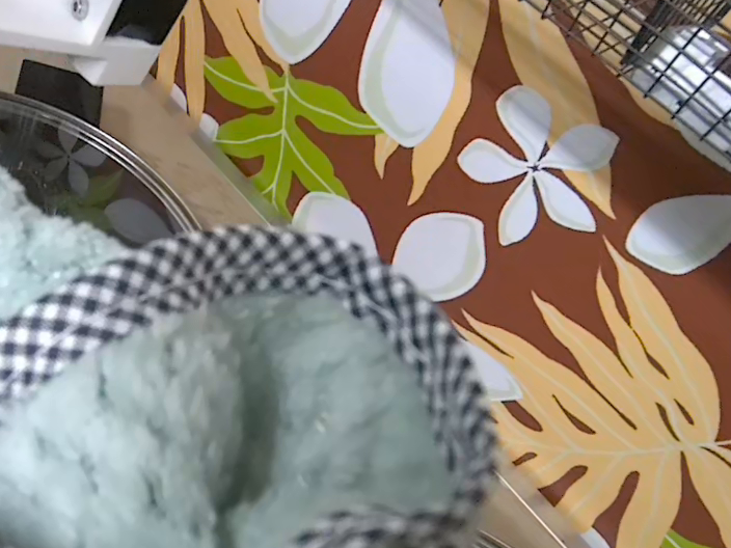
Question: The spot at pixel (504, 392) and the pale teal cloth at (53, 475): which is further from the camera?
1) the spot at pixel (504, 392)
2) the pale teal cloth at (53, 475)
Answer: 1

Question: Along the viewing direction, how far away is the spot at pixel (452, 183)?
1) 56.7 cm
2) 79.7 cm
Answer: 1

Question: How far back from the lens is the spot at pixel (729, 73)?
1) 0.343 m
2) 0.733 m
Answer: 1

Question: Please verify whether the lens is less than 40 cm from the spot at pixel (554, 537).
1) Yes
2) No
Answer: 2

